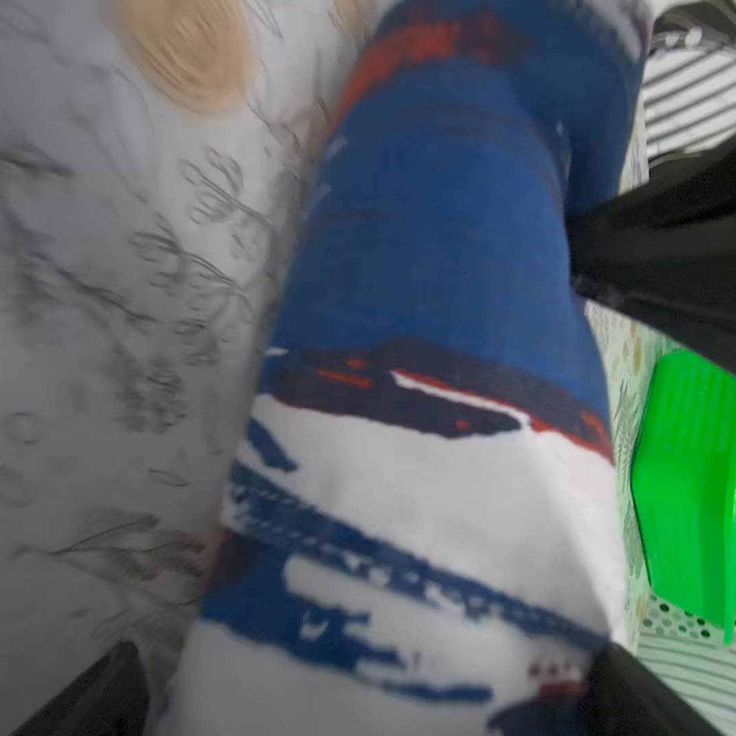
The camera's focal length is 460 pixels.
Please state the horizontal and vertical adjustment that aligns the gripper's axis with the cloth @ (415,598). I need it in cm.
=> right: 0.8, up: 2.5
